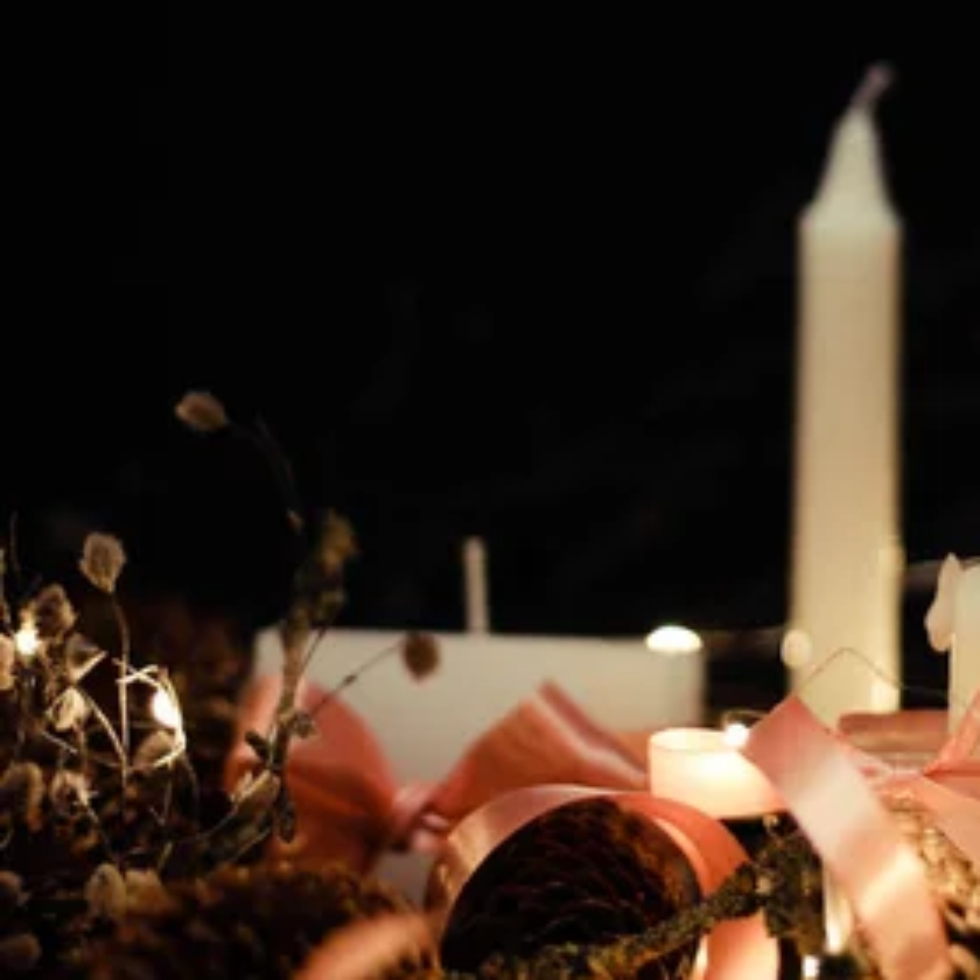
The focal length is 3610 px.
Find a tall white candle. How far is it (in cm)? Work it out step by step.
Pixel: (848, 428)
Opposite edges: (834, 715), (876, 71)
Span in pixels = √((876 - 834)² + (715 - 71)²) = 645 px
Actual span ≈ 16.6 cm
Depth = focal length · actual span / span in pixels = 3610 · 16.6 / 645 = 92.9 cm
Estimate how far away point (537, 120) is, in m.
1.24
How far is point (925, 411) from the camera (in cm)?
119.2
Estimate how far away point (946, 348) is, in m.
1.20
